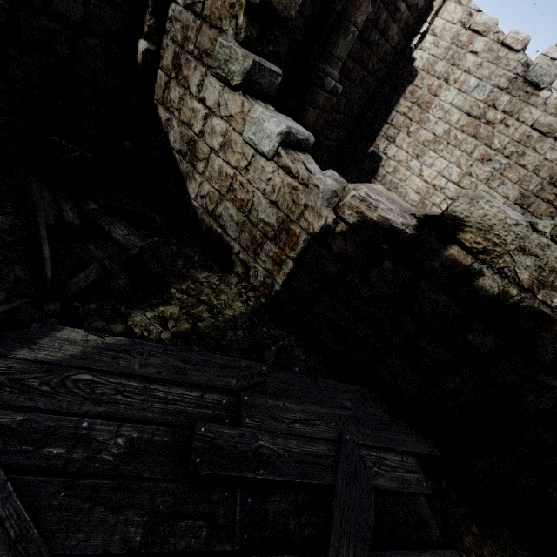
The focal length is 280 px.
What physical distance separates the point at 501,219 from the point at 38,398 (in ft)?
13.7

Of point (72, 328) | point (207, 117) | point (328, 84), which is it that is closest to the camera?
point (72, 328)

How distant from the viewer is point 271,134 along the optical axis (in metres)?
3.74

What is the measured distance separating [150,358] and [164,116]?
4424 mm

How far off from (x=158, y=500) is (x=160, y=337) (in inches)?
65.0

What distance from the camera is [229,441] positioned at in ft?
7.65

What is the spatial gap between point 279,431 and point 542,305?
2.73 meters

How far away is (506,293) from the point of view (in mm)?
2732

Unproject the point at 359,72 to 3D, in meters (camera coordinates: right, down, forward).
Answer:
(2.69, -6.89, 9.32)

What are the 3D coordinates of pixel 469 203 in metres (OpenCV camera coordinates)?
(1.85, -0.73, 2.70)

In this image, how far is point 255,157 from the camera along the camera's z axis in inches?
159

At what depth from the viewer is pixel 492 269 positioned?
2752 mm

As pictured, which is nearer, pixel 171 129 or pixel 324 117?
pixel 171 129

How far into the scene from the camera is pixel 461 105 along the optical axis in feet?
31.8

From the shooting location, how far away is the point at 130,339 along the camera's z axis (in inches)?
109

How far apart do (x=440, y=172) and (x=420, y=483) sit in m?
10.7

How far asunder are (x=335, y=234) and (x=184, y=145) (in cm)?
322

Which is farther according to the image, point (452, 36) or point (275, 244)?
point (452, 36)

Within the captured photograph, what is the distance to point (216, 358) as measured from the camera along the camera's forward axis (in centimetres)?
302

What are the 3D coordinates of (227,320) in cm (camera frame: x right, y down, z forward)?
(-71, 59, 390)

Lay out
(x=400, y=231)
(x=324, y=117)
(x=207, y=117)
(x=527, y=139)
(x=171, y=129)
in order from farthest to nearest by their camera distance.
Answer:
1. (x=527, y=139)
2. (x=324, y=117)
3. (x=171, y=129)
4. (x=207, y=117)
5. (x=400, y=231)

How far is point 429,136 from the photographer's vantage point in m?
10.4

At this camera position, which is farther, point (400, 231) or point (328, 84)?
point (328, 84)
